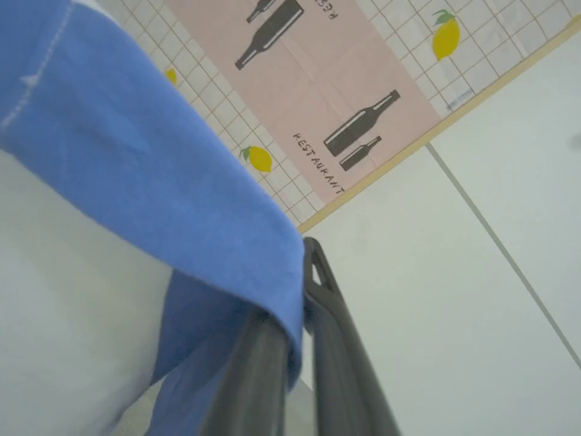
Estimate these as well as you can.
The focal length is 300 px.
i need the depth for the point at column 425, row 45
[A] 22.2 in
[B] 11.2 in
A
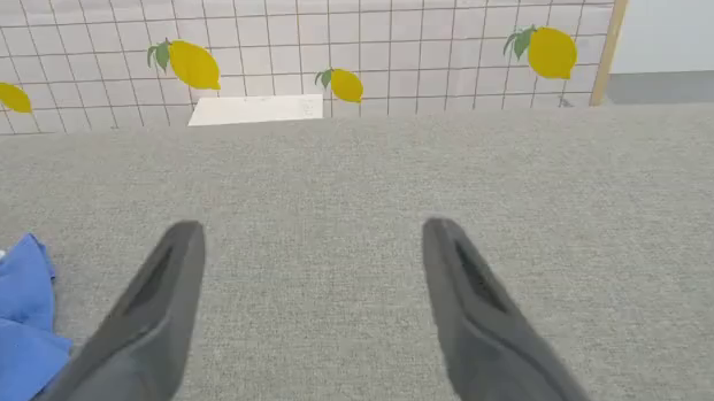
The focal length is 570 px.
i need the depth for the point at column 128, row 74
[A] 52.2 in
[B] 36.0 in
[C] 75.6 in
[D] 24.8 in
B
